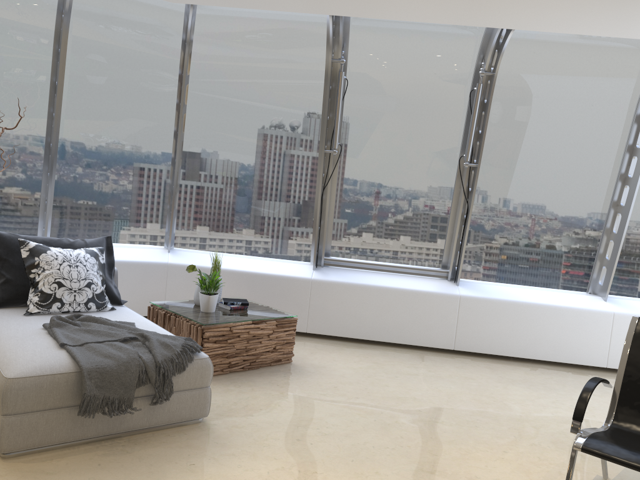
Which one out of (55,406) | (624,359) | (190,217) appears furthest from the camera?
(190,217)

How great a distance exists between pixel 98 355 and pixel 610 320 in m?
4.88

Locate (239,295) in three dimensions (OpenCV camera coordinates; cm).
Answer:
(-86, 58, 586)

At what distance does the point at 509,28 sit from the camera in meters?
4.26

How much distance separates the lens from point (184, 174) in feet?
20.0

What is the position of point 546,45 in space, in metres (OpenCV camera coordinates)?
(2.10, -1.81, 5.14)

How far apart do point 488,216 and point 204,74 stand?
10.9 feet

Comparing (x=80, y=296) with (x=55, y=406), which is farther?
(x=80, y=296)

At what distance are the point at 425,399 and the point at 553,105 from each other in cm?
321

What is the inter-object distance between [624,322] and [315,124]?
373cm

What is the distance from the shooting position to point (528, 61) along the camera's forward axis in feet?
17.4

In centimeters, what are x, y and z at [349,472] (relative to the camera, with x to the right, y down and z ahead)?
(16, 125, 298)

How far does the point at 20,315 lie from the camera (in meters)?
3.78

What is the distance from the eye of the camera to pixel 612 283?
6047 millimetres

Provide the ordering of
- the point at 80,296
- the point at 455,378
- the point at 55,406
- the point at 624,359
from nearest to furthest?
the point at 55,406 → the point at 624,359 → the point at 80,296 → the point at 455,378

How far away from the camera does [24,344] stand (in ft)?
10.4

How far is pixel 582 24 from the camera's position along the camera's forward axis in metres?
4.03

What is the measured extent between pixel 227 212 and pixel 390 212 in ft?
5.94

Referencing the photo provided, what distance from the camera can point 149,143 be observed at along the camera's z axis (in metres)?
5.87

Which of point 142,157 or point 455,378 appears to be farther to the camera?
point 142,157

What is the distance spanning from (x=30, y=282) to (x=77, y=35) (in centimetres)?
257

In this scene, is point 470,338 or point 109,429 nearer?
point 109,429

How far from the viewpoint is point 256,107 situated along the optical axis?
228 inches
